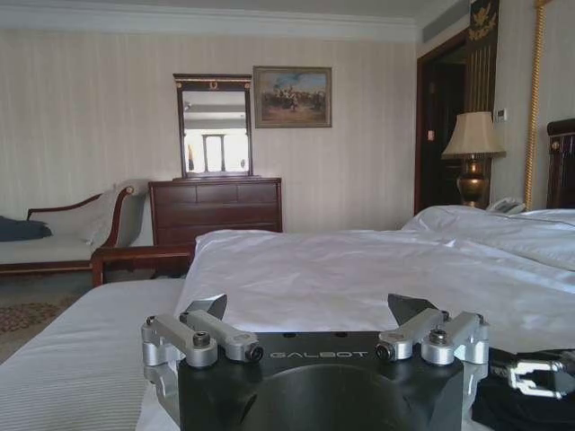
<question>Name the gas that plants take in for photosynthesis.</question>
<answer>Carbon dioxide.</answer>
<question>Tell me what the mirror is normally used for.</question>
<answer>Looking at your reflection.</answer>
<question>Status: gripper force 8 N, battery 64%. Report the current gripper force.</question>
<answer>The gripper force is 8 N.</answer>
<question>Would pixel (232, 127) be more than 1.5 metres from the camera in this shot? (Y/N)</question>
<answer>Y</answer>
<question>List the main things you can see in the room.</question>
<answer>I can see a bed with white bedding, a lamp, a dresser, a mirror, a framed painting, a chaise, a doorway and part of a robot gripper.</answer>
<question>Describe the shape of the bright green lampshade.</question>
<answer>It's beige, not green, and flares toward the bottom.</answer>
